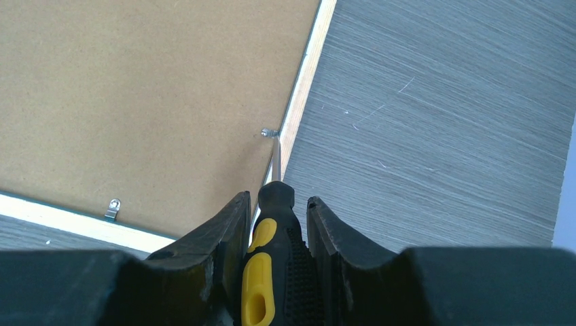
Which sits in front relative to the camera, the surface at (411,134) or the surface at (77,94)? the surface at (77,94)
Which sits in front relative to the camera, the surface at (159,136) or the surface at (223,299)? the surface at (223,299)
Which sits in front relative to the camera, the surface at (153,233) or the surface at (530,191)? the surface at (153,233)
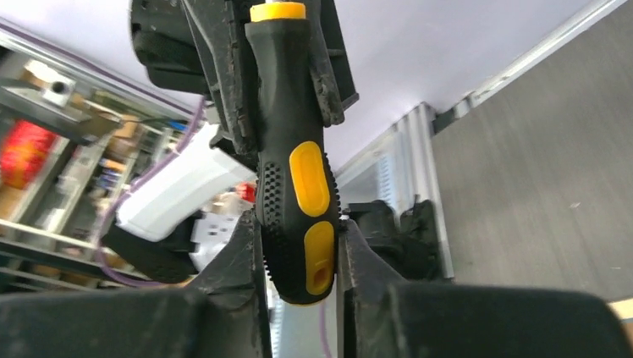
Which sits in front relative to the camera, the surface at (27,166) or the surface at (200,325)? the surface at (200,325)
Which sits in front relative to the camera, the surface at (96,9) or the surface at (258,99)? the surface at (258,99)
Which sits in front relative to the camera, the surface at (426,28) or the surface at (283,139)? the surface at (283,139)
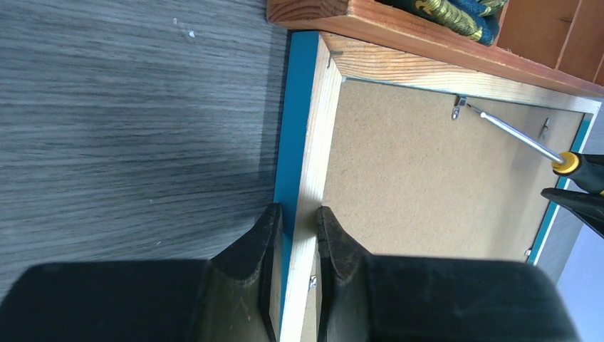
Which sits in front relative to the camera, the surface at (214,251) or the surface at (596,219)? the surface at (214,251)
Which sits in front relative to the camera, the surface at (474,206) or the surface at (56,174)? the surface at (56,174)
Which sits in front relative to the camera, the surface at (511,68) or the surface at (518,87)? the surface at (511,68)
